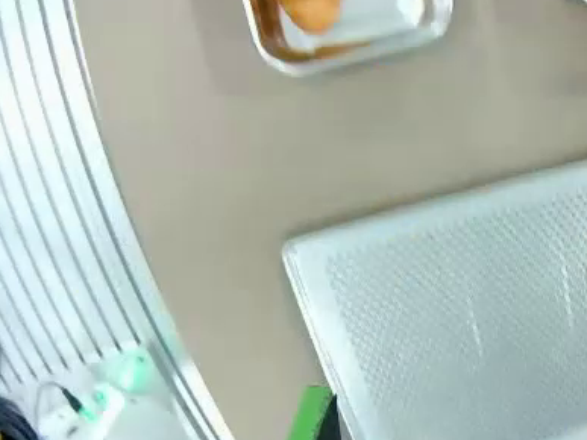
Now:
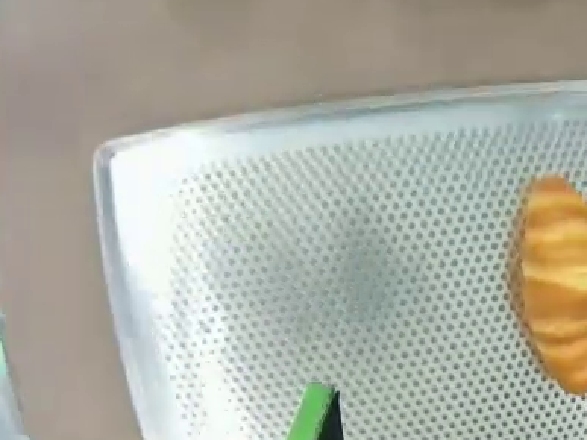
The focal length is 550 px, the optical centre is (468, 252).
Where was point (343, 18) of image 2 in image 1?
[478, 109]
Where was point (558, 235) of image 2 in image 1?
out of view
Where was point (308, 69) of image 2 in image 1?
[454, 156]
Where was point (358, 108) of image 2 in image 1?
[499, 185]
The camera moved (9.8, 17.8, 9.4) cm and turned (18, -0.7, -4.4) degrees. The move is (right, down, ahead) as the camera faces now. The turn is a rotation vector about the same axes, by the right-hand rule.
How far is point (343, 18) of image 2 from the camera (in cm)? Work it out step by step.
Match in image 1: (478, 109)
Lens distortion: too large to triangulate
Estimated depth ≈ 33.3 cm
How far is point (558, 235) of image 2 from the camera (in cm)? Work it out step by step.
Match in image 1: out of view, so can't triangulate
Estimated depth ≈ 33.1 cm
